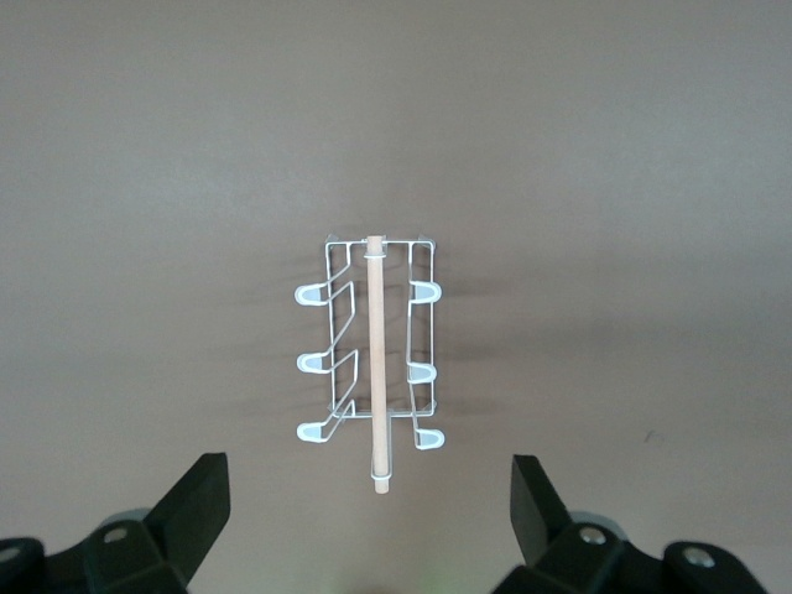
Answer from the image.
camera range to the wooden rod (metres) = 0.425
Cam-frame TCP up/down to face the wooden rod = up
